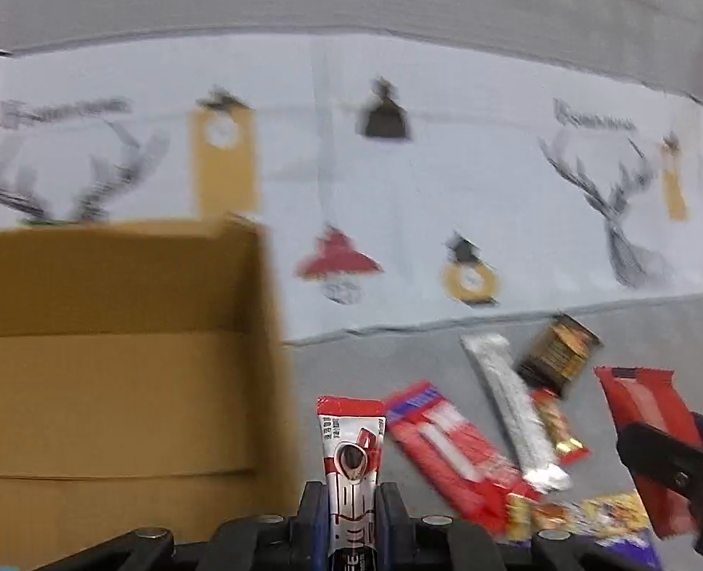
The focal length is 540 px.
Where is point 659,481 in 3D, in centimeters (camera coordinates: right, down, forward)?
(13.1, 7.8, 19.1)

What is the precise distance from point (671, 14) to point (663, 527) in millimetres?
761

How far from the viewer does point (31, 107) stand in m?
0.434

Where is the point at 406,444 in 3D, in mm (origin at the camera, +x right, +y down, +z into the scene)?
(41, 117, 388)

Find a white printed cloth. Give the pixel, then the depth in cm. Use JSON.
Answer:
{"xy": [442, 183], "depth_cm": 55.1}

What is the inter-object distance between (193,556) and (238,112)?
18.38 inches

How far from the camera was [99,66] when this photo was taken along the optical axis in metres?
0.453

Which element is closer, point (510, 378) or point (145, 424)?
point (145, 424)

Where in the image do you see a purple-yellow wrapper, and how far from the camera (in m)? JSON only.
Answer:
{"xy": [616, 519], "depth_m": 0.350}

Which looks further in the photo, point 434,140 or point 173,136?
point 434,140

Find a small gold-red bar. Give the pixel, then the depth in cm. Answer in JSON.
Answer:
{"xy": [558, 435], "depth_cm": 40.9}

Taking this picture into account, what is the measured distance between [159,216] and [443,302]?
0.274 metres

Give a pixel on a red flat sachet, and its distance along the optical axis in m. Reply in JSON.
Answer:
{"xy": [453, 453], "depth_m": 0.383}

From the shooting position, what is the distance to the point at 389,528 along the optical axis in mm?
105

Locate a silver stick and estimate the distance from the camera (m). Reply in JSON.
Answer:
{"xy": [511, 415], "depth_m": 0.422}

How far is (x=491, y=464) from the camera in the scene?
14.80 inches

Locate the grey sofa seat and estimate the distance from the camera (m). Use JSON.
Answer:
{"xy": [696, 343], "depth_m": 0.533}

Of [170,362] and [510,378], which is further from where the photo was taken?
[510,378]

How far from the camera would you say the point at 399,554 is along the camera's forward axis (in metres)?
0.095

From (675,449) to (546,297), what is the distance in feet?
1.216

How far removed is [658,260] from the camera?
0.626 metres

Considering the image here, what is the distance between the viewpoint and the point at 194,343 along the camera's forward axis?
39.9 cm

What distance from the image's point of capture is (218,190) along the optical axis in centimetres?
48.0
